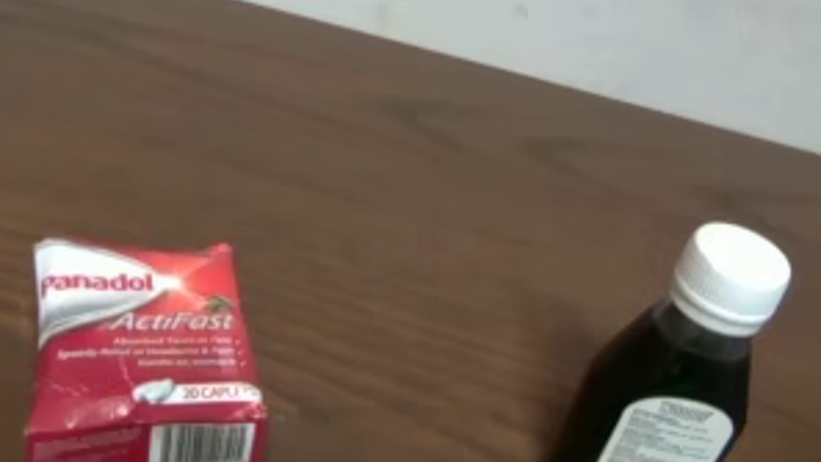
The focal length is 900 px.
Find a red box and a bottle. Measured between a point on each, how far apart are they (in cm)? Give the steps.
Red box: pixel (147, 416), depth ≈ 26.5 cm
Bottle: pixel (659, 413), depth ≈ 27.7 cm
Offset across the image ≈ 15.5 cm
Depth offset = 27.7 - 26.5 = 1.2 cm
Total distance = √(offset across the image² + depth offset²) = √(15.5² + 1.2²) = 15.5 cm
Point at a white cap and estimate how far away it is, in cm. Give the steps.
Pixel: (733, 272)
Edge pixels: (681, 255), (777, 304)
Size in pixels = √((777 - 681)² + (304 - 255)²) = 108 px
Real size ≈ 3.0 cm
Depth = focal length × real size / size in pixels = 900 × 3.0 / 108 = 25.0 cm
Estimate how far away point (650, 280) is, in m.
0.44
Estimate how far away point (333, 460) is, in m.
0.31
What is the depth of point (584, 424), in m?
0.29
